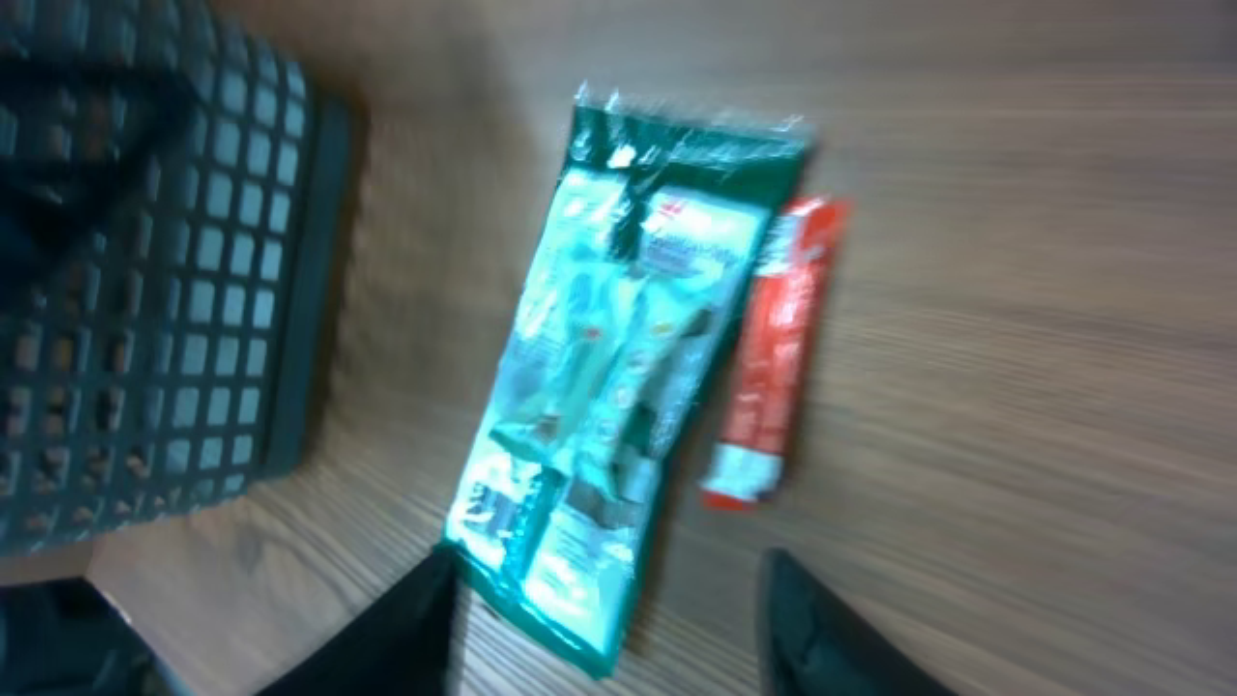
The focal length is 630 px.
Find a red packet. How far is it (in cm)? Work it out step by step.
Position in the image: (805, 234)
Edge pixels: (739, 344), (803, 360)
Span in the image = sqrt((803 - 739)**2 + (360 - 344)**2) = 66 px
True span ~ 3.0 cm
Distance from the camera = focal length * true span / span in the image = 630 * 3.0 / 66 = 28.6 cm
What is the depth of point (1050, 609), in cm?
24.0
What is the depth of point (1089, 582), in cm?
23.4
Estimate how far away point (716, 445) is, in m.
0.32
